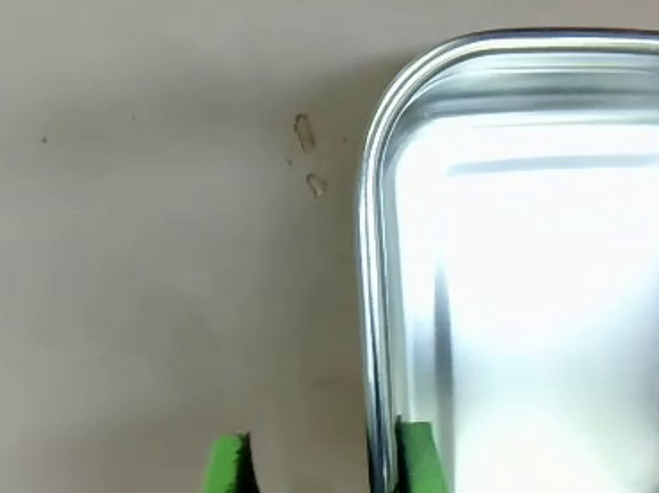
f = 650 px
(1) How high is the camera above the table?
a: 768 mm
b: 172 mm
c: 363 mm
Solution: b: 172 mm
